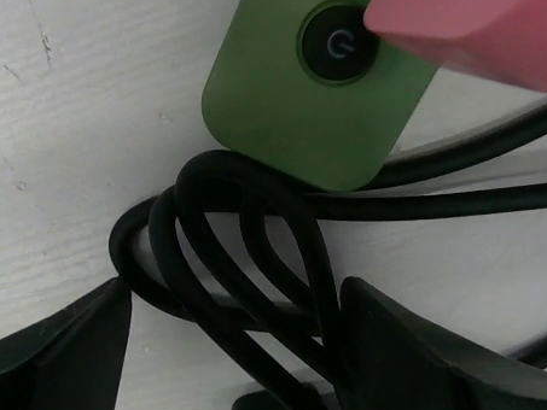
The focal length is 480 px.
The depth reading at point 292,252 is 15 cm.
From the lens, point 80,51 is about 13 cm away.
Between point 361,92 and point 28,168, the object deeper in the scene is point 28,168.
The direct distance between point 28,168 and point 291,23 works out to 9 cm.
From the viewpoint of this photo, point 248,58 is 11 cm away.
